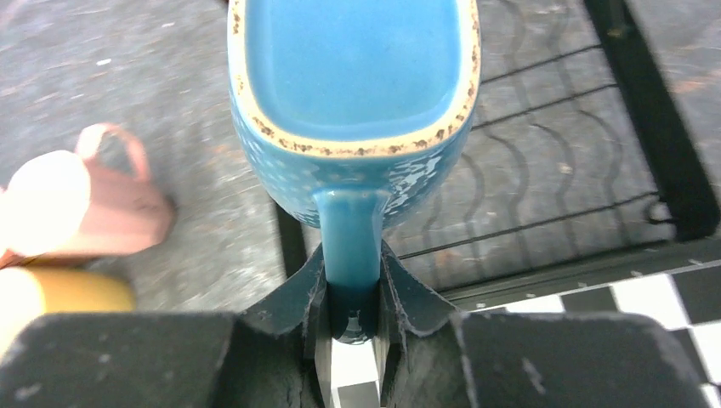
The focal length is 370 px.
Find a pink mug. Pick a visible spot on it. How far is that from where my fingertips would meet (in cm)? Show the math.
Where the fingertips would meet: at (354, 246), depth ≈ 15.0 cm
Pink mug: at (88, 212), depth ≈ 28.5 cm
Ahead = object depth - fingertip depth = 28.5 - 15.0 = 13.5 cm
Right of the fingertips ≈ -21.0 cm
Down from the fingertips ≈ -1.1 cm
Straight-line distance = sqrt(ahead^2 + right^2 + down^2) = sqrt(13.5^2 + (-21.0)^2 + (-1.1)^2) = 25.0 cm
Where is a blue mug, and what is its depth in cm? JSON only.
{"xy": [356, 71], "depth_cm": 8.3}
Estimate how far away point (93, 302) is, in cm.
33.7
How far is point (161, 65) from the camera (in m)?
0.433
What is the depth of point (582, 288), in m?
0.255
